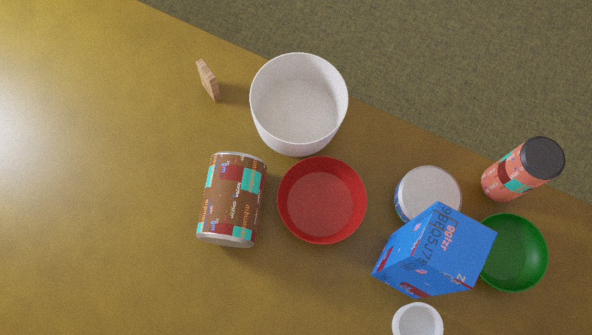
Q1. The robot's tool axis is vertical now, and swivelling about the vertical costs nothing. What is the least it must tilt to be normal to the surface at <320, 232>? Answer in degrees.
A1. 0 degrees

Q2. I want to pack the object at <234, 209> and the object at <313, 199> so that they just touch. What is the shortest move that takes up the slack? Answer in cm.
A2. 2 centimetres

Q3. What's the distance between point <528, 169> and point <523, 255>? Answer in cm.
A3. 16 centimetres

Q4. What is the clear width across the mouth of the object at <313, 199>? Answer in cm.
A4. 11 centimetres

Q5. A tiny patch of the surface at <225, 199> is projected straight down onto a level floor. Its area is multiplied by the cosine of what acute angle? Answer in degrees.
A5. 6 degrees

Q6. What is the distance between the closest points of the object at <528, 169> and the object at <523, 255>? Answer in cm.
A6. 2 centimetres

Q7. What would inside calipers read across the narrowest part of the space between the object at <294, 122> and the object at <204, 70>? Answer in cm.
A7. 5 centimetres

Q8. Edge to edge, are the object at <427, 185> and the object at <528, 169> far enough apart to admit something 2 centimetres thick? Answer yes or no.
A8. yes

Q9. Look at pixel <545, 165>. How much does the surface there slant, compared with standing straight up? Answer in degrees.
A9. 90 degrees

